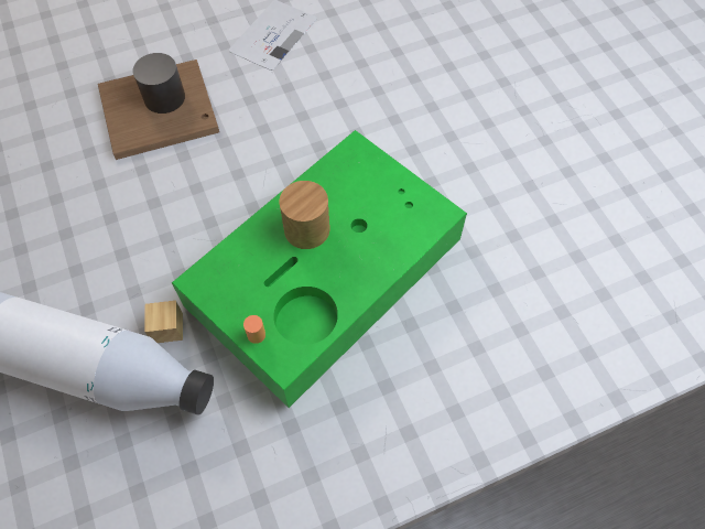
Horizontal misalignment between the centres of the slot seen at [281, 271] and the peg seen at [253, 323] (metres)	0.06
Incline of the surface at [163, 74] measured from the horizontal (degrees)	1
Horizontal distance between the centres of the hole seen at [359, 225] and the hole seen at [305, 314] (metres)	0.09
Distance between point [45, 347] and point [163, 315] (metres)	0.09
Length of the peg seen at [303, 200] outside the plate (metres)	0.04
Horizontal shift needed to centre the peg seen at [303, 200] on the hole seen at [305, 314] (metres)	0.07
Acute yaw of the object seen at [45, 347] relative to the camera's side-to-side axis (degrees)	17
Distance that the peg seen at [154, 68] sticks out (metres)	0.04
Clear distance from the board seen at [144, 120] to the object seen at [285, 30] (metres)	0.03
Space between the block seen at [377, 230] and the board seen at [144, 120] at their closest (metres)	0.11
